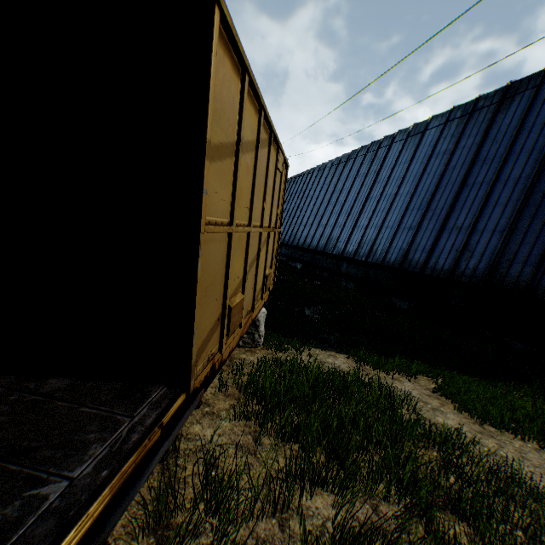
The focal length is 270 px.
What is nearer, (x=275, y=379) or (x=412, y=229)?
(x=275, y=379)

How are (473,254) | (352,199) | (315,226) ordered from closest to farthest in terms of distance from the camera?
1. (473,254)
2. (352,199)
3. (315,226)

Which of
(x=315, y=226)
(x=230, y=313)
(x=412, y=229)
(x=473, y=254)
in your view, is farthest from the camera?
(x=315, y=226)

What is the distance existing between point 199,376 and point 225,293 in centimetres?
92

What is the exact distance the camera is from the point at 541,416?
504 cm

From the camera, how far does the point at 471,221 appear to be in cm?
1184

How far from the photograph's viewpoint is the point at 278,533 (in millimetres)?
2307

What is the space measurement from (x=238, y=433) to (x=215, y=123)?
3421 mm

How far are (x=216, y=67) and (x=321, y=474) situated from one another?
4062 millimetres

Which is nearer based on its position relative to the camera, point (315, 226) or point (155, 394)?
point (155, 394)

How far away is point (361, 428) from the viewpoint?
3367 millimetres

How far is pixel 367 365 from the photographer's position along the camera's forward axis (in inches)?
244

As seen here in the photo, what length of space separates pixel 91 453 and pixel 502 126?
17.3 meters

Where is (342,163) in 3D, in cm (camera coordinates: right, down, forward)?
(659, -1019, 2556)

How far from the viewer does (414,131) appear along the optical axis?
58.2 feet

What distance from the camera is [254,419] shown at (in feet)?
12.1

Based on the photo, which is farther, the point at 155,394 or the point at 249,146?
the point at 249,146

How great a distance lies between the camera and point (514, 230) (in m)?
10.2

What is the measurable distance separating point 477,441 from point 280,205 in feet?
19.2

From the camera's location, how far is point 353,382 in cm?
447

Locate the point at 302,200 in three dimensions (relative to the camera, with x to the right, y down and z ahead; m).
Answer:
(3.49, -8.31, 31.48)

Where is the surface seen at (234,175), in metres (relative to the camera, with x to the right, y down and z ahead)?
(-0.41, -1.04, 2.92)

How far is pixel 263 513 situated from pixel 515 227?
12592 mm
